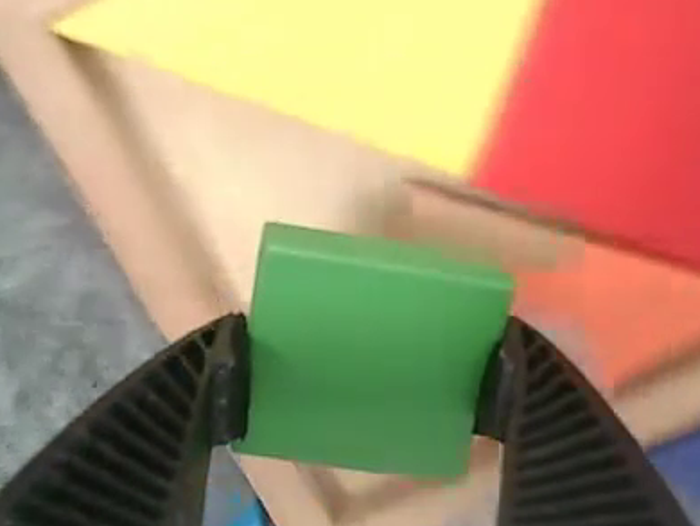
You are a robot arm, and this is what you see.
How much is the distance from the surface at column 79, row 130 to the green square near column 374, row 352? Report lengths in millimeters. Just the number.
58
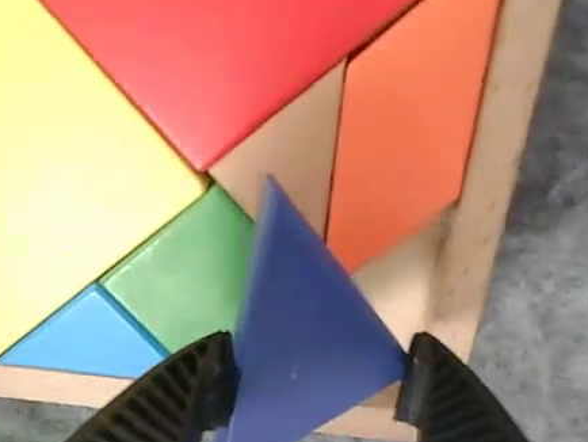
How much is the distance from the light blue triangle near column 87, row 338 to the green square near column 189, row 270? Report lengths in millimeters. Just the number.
30
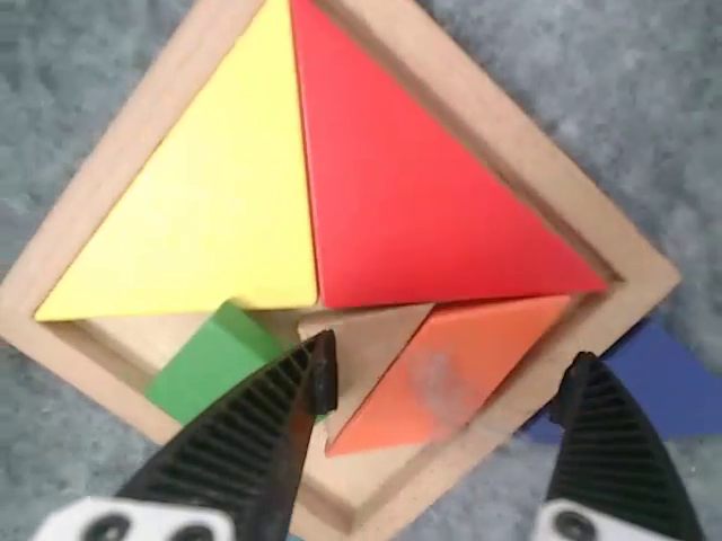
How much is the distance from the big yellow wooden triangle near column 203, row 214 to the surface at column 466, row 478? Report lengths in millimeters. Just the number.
95
